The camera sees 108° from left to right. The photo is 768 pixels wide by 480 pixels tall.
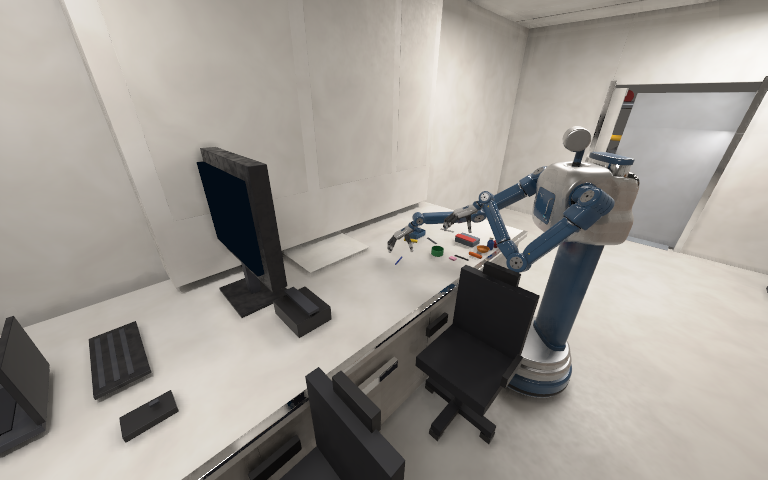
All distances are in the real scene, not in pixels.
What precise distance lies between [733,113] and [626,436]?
13.569 feet

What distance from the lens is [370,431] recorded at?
0.862 m

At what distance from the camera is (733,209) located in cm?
348.6

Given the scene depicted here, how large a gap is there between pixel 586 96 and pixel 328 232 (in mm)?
4394

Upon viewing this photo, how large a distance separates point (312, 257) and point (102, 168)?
1279 mm

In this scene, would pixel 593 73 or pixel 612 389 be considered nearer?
pixel 612 389

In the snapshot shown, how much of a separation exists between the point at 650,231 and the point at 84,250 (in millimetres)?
6283

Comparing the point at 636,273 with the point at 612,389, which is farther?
the point at 636,273

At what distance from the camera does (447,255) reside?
220.9cm

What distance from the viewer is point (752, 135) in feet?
10.561

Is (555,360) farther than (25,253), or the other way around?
(555,360)

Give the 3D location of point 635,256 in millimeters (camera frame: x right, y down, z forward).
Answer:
(3431, 225, 3836)

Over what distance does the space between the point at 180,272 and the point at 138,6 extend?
1290mm

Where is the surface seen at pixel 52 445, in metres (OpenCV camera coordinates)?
(-1.147, 0.711, 0.973)

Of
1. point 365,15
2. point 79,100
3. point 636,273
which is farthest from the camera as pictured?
point 636,273

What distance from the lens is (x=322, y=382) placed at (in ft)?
3.325

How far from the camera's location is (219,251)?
1.784 metres

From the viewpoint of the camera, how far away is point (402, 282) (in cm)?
187.3

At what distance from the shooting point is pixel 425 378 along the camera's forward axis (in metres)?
2.088

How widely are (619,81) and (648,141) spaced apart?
92.9 cm

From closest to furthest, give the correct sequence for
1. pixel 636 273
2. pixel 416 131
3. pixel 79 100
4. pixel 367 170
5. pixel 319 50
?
1. pixel 79 100
2. pixel 319 50
3. pixel 367 170
4. pixel 416 131
5. pixel 636 273

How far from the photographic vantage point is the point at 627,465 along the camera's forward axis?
1616 mm

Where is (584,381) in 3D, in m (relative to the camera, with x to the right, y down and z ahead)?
(1.498, 1.057, 2.102)
